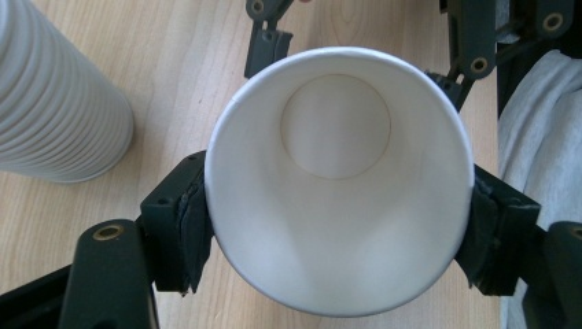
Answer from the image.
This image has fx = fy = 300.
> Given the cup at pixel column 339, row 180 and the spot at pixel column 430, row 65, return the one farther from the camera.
spot at pixel column 430, row 65
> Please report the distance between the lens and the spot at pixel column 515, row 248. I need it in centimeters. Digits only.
6.9
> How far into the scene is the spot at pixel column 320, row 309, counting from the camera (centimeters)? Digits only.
8.3
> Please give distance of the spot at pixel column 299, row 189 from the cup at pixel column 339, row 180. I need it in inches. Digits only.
1.1
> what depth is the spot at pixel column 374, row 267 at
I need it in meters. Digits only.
0.091
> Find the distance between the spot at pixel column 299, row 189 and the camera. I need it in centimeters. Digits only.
13.3
